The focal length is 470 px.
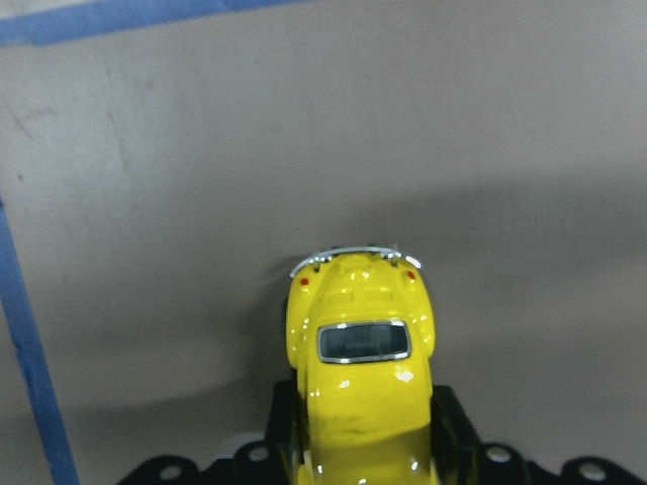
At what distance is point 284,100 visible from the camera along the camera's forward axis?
0.154 m

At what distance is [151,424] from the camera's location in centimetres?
17.7

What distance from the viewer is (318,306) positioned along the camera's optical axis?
0.444ft

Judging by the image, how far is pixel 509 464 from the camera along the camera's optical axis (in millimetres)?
104

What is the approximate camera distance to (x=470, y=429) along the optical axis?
115mm

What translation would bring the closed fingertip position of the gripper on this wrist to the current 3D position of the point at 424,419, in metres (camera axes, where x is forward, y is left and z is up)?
(-0.036, -0.013, 0.011)

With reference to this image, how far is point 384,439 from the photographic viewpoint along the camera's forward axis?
0.414ft

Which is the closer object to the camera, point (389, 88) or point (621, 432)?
point (389, 88)

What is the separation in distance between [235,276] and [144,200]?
0.040 meters

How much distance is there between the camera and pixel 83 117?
0.511ft

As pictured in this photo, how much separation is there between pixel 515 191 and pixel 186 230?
4.44 inches

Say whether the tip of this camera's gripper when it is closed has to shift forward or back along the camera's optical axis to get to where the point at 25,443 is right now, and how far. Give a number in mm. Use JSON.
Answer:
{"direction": "forward", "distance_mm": 19}

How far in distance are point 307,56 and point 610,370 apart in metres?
0.154

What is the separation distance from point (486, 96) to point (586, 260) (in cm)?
6.6

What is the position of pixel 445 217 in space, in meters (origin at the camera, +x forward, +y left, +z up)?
(0.160, -0.041, 0.009)

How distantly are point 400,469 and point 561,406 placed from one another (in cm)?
9.7

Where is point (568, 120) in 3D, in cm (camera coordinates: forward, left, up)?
(15.3, -7.9, 4.1)

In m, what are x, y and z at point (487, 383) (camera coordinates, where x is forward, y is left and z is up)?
(0.171, -0.059, -0.051)

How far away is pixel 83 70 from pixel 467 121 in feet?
0.416

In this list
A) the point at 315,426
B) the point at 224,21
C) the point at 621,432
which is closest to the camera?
the point at 315,426

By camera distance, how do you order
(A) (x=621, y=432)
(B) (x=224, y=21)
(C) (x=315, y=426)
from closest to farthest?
(C) (x=315, y=426) < (B) (x=224, y=21) < (A) (x=621, y=432)

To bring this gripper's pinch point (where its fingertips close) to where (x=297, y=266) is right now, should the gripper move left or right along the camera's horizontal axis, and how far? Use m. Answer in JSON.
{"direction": "left", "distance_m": 0.022}

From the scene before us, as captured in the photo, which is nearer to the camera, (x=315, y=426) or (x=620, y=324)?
(x=315, y=426)

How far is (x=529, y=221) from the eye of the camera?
16.0 cm

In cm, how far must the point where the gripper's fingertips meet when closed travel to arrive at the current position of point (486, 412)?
4.9

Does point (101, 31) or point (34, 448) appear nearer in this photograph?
point (101, 31)

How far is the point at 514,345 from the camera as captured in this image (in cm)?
16.8
